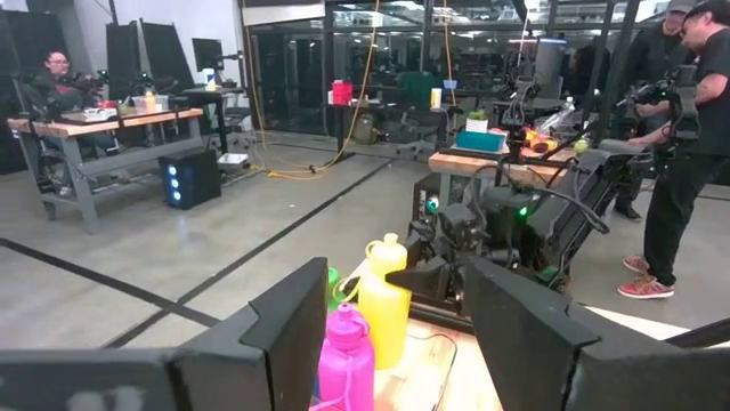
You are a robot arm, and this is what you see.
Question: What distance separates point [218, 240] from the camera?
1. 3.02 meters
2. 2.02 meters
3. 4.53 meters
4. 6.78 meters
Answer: 1

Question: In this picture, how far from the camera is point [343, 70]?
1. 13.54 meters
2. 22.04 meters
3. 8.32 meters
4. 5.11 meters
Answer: 4

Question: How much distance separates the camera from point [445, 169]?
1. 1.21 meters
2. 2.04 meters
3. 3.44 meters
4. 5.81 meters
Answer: 2

